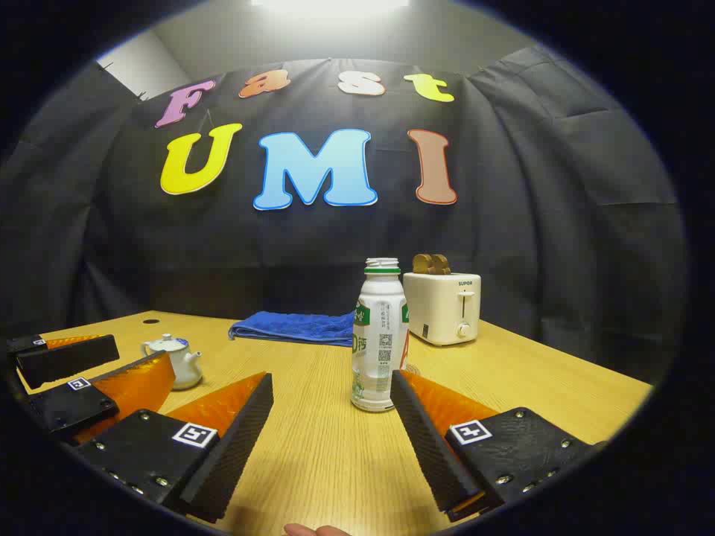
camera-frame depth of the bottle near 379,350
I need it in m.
0.241 m

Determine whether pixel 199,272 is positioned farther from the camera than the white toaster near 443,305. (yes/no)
yes

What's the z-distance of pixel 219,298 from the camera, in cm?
63.5 cm

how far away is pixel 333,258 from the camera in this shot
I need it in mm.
656 mm

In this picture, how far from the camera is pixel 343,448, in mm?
172 mm

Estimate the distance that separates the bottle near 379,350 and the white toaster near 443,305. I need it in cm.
26.3 cm

